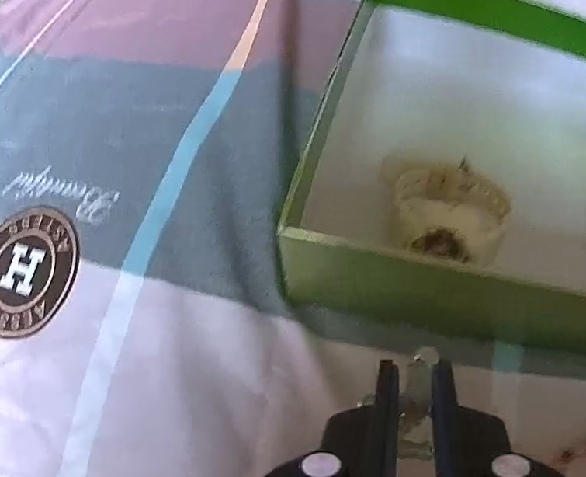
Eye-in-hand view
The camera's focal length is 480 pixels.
Camera distance of the spot at pixel (49, 26)?
Answer:
36.1 centimeters
What's the camera's distance to the spot at pixel (216, 43)?
Answer:
33.6 centimeters
If you measured from the camera, would the spot at pixel (154, 100) or the spot at pixel (199, 250) be closer?
Answer:
the spot at pixel (199, 250)
the depth at the spot at pixel (193, 224)?
Answer:
26.1 centimeters
Pick the farther one: the spot at pixel (522, 29) or the spot at pixel (337, 284).
Answer:
the spot at pixel (522, 29)
